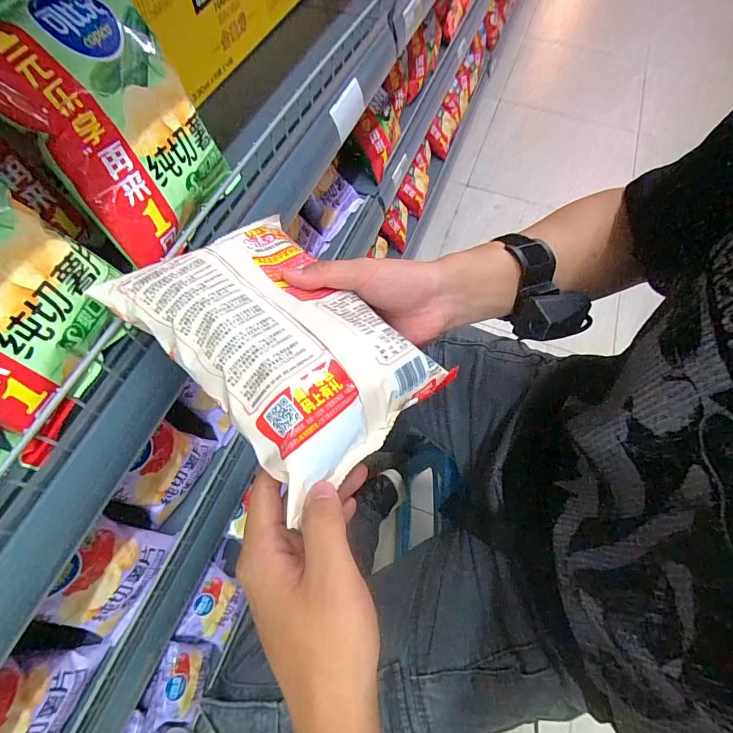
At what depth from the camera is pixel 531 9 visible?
5.724ft

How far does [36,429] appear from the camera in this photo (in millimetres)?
277

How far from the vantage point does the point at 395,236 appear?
113.1 centimetres

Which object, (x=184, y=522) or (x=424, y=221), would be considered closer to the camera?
(x=184, y=522)

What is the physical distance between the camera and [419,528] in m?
1.023

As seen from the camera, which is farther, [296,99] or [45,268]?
[296,99]

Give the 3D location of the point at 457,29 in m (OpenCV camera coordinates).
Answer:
(0.220, -0.817, 1.017)

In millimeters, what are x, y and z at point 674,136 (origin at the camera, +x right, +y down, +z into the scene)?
(1219, -910, 1665)

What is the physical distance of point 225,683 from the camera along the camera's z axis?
0.457m

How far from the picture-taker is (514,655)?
0.394m

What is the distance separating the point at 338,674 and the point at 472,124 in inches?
65.71

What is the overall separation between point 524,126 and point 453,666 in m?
1.746

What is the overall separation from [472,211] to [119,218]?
132.4 centimetres

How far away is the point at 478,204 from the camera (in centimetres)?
146.6

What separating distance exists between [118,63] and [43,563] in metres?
0.357

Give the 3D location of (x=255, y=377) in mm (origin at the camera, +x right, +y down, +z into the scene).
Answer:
(-65, 6, 244)

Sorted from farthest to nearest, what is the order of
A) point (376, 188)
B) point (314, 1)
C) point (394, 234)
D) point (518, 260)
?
point (394, 234)
point (376, 188)
point (314, 1)
point (518, 260)

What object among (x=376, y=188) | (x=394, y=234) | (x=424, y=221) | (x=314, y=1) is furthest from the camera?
(x=424, y=221)

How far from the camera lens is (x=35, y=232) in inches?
10.29

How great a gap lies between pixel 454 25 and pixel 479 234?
601 millimetres

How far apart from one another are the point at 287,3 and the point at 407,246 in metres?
0.679

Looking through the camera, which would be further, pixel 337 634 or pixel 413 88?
pixel 413 88

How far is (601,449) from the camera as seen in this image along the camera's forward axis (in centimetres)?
32.3
